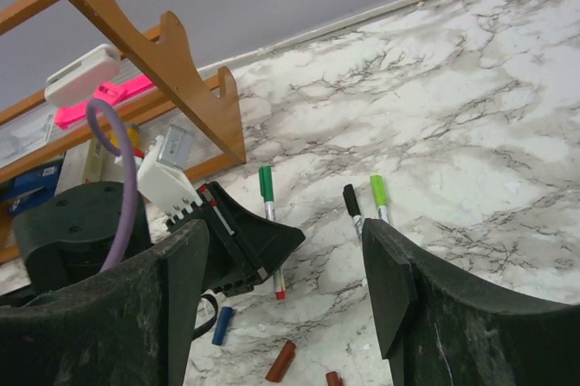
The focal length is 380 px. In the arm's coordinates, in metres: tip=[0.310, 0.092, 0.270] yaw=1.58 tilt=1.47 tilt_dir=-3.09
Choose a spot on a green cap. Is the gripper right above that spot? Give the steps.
Green cap: pixel (377, 184)
Spot straight below the gripper: (400, 340)
Gap right in the picture ≈ 0.002 m
Gap up in the picture ≈ 0.163 m
Picture right, in the arm's axes = (cos(yaw), sin(yaw)) = (cos(1.58), sin(1.58)) = (-0.009, 1.000)
Picture up, in the arm's axes = (-sin(yaw), cos(yaw)) = (-1.000, -0.009)
Move = gap right · picture right + gap up · picture up = 0.002 · (-0.009, 1.000) + 0.163 · (-1.000, -0.009) = (-0.163, 0.001) m
Goal = tip + move = (0.310, 0.092) + (-0.163, 0.001) = (0.147, 0.093) m
Distance to move = √((-0.163)² + 0.001²) = 0.163 m
Lined up (within 0.02 m)? 0.163 ≥ 0.02, so no
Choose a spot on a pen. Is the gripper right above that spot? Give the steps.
Pen: pixel (266, 170)
Spot straight below the gripper: (400, 340)
Gap right in the picture ≈ -0.134 m
Gap up in the picture ≈ 0.211 m
Picture right, in the arm's axes = (cos(yaw), sin(yaw)) = (cos(1.58), sin(1.58)) = (-0.009, 1.000)
Picture up, in the arm's axes = (-sin(yaw), cos(yaw)) = (-1.000, -0.009)
Move = gap right · picture right + gap up · picture up = -0.134 · (-0.009, 1.000) + 0.211 · (-1.000, -0.009) = (-0.210, -0.136) m
Goal = tip + move = (0.310, 0.092) + (-0.210, -0.136) = (0.100, -0.044) m
Distance to move = √((-0.210)² + (-0.136)²) = 0.250 m
Lined up (within 0.02 m)? 0.250 ≥ 0.02, so no
